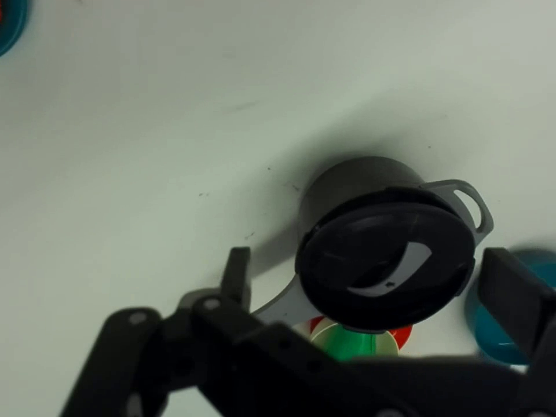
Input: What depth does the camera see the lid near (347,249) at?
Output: 27.2cm
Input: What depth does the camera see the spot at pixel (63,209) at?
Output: 34.7cm
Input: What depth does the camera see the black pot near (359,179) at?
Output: 29.4cm
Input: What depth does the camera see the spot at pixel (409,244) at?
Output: 26.4cm
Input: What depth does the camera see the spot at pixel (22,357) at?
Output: 40.5cm
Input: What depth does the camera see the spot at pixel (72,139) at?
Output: 32.5cm
